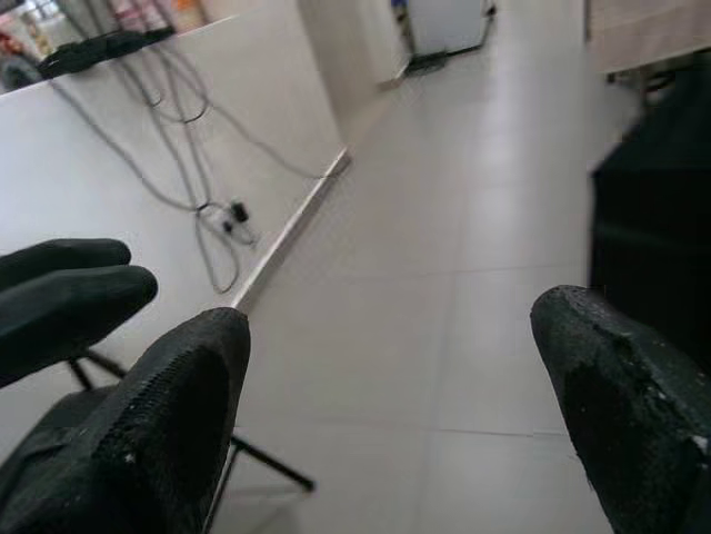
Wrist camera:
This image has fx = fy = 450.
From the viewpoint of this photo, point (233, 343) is 3 inches away.
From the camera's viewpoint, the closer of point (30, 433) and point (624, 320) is point (624, 320).
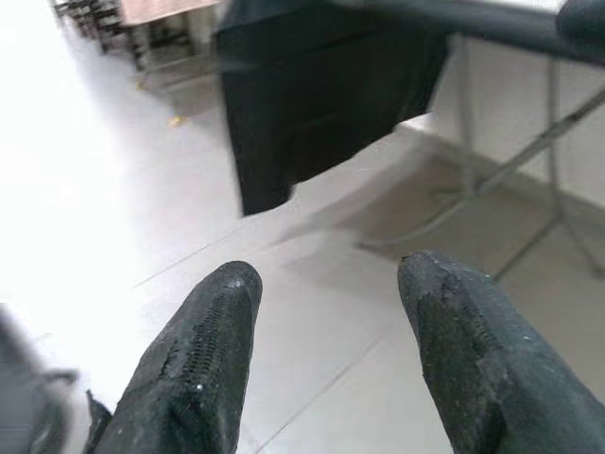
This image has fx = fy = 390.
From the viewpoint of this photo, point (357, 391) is 34 inches away.
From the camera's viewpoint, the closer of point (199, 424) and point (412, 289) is point (199, 424).
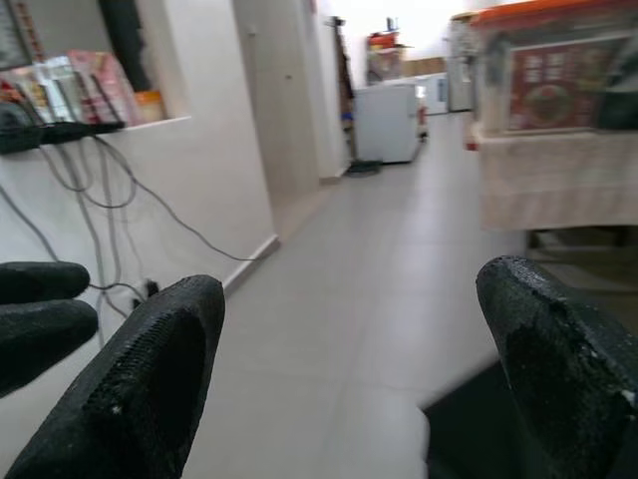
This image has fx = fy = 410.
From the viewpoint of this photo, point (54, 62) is 47 inches away.
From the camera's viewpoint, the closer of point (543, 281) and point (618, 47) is point (543, 281).
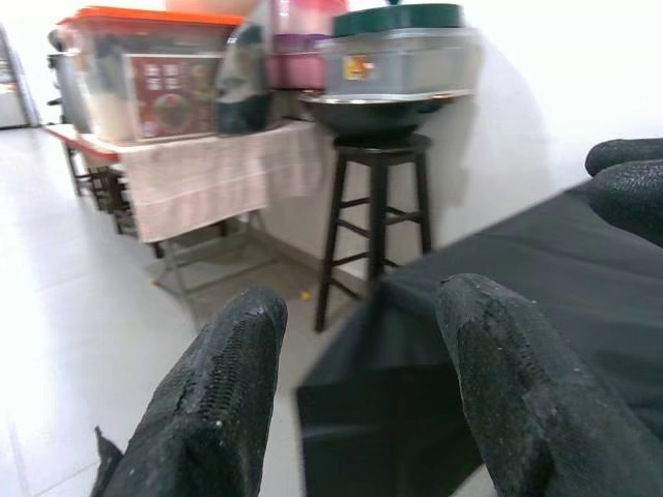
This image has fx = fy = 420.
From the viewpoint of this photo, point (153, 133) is 39 inches away.
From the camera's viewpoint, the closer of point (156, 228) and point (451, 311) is point (451, 311).
